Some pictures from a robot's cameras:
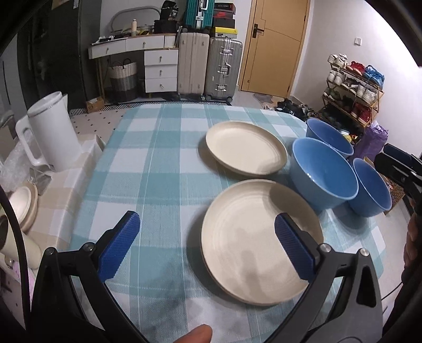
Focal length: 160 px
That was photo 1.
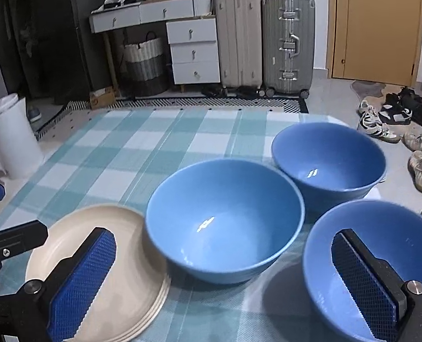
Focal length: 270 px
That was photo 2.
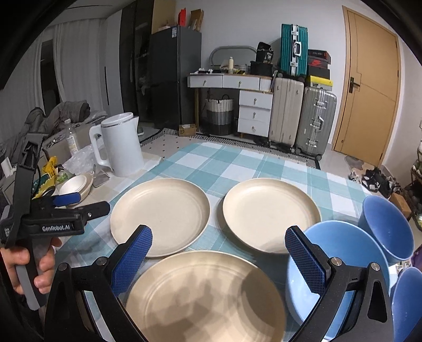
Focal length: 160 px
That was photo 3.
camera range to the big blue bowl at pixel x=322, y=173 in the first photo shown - 0.334 m
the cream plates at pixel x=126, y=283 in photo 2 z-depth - 0.326 m
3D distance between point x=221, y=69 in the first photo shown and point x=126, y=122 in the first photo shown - 1.563 m
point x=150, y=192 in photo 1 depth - 0.299 m
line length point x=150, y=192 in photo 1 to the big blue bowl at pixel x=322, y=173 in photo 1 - 0.412 m
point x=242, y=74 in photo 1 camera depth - 2.229 m
